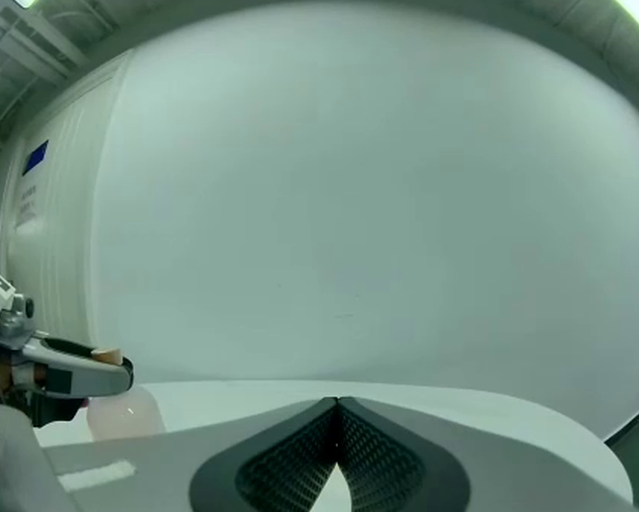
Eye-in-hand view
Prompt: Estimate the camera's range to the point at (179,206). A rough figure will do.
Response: approximately 60 centimeters

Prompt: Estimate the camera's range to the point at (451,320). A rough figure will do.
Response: approximately 52 centimeters

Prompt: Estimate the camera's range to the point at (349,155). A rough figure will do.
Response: approximately 59 centimeters

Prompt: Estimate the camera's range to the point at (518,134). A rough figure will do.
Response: approximately 56 centimeters

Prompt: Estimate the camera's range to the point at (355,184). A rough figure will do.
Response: approximately 58 centimeters

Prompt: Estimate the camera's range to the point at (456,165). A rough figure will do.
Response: approximately 56 centimeters

